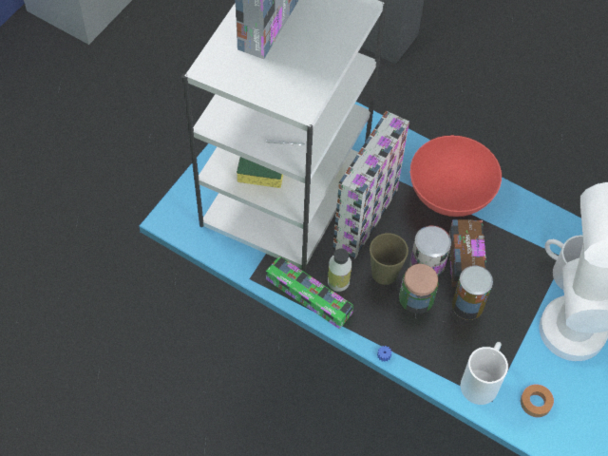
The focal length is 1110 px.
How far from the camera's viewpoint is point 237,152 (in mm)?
2089

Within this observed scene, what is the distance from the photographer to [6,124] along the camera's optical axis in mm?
3532

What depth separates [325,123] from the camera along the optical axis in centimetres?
211.8

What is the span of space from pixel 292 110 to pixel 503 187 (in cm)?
72.5

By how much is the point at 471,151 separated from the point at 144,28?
1.66 m

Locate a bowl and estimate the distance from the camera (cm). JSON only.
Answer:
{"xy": [455, 175], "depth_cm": 247.7}

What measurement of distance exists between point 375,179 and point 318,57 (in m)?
0.31

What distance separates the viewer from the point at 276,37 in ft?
6.59

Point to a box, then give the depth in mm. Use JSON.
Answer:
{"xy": [309, 292], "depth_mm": 2282}

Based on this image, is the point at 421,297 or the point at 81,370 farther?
the point at 81,370

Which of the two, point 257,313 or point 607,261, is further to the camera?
point 257,313

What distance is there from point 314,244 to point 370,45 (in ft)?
4.87

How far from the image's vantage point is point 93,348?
3143 millimetres

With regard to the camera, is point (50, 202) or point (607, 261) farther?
point (50, 202)

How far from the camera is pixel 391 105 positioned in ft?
11.82

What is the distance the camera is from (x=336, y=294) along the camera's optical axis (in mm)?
2280

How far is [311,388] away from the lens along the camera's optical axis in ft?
10.15

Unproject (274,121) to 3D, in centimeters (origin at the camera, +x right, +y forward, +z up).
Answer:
(-5.7, 211.8, 20.4)

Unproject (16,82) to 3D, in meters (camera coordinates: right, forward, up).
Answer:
(-0.940, 3.620, 0.477)
